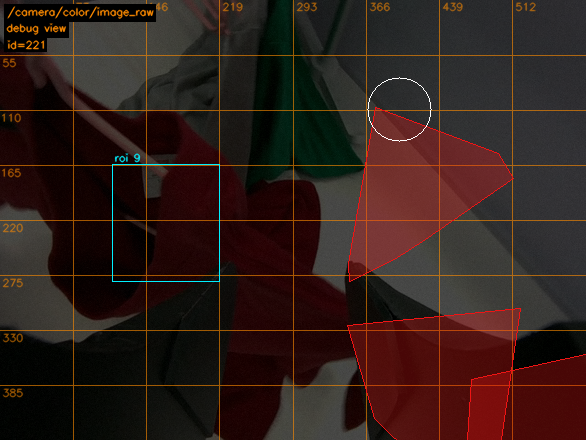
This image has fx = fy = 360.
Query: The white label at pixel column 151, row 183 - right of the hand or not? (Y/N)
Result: N
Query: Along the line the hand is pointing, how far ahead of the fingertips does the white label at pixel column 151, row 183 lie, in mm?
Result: 53
